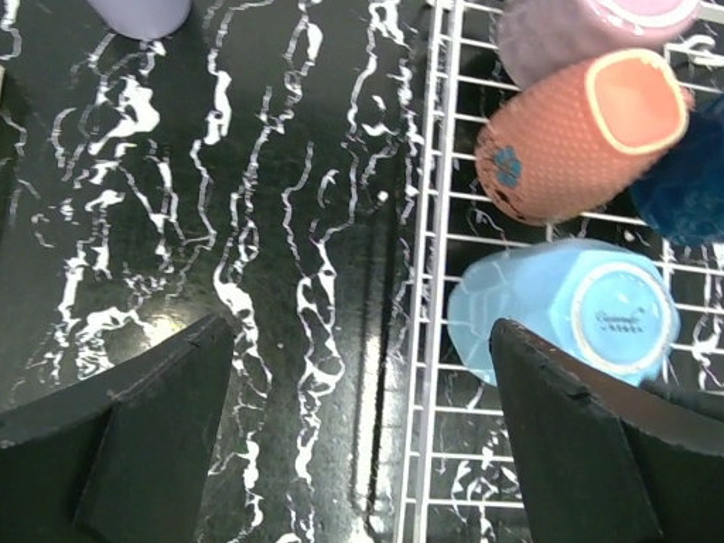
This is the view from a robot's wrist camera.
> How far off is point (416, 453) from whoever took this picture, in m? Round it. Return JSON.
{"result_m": 0.35}
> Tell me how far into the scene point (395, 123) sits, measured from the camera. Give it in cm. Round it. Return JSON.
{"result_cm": 39}
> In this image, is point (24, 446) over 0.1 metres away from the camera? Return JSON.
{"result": false}
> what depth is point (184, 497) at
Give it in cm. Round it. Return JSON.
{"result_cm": 11}
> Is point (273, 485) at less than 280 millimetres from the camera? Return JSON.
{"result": false}
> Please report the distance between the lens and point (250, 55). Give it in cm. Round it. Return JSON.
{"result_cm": 38}
